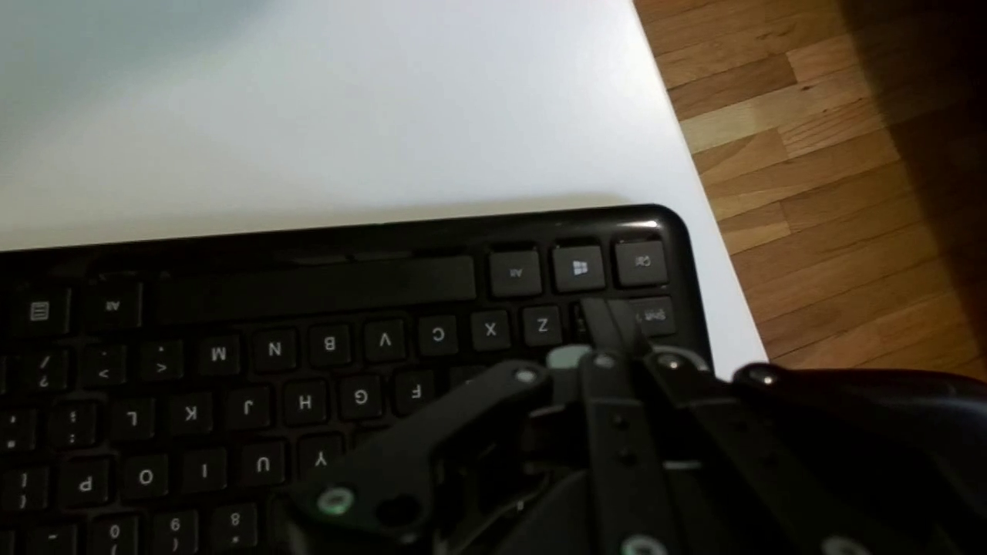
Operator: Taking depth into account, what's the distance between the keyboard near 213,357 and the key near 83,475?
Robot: 5.5 cm
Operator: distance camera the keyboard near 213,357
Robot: 19.6 cm
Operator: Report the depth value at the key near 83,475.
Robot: 18.7 cm
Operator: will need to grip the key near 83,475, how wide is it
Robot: 1.6 cm
